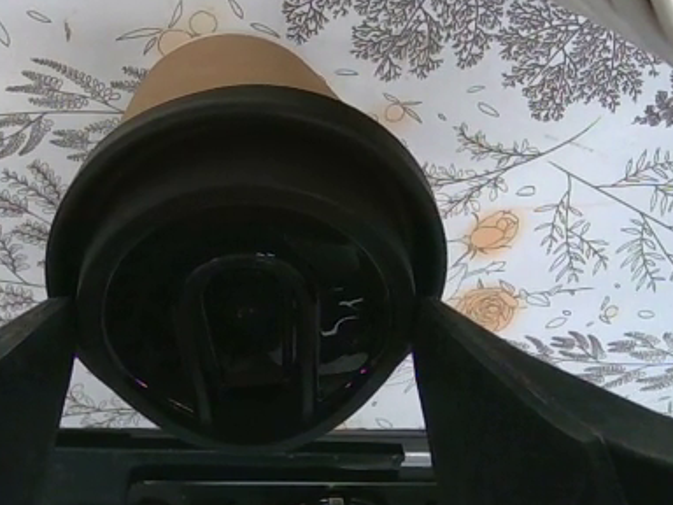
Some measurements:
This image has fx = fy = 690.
**Question:** Ignore everything else; how wide is the black lid? Roughly is fine.
**Answer:** approx. 0.08 meters

